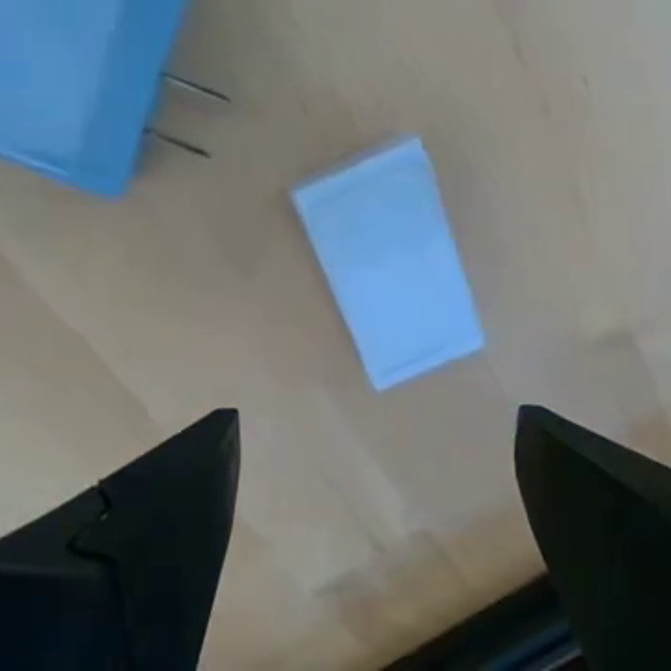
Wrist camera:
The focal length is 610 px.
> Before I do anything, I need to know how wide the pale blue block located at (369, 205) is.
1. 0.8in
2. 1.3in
2
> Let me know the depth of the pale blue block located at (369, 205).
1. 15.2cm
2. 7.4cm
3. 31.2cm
1
